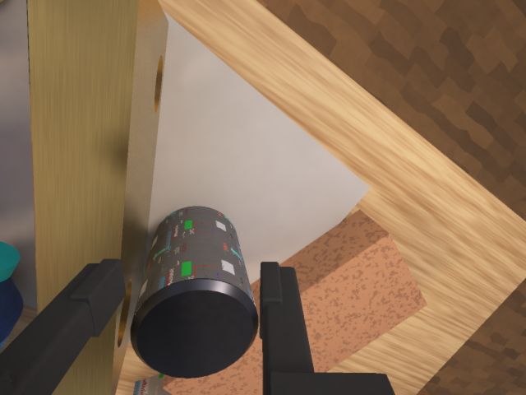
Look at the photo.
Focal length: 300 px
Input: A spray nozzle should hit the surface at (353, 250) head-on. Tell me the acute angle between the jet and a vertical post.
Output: Roughly 90°.
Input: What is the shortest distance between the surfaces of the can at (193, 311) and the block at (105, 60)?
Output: Roughly 0.5 centimetres.
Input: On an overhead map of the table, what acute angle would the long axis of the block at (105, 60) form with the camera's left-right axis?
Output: Roughly 77°.
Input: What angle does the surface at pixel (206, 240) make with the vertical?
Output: Roughly 0°.
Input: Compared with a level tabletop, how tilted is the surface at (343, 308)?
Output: Roughly 0°.
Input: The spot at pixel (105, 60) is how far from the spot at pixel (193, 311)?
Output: Roughly 12.8 centimetres.
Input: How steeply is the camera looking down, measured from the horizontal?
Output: Roughly 65°.
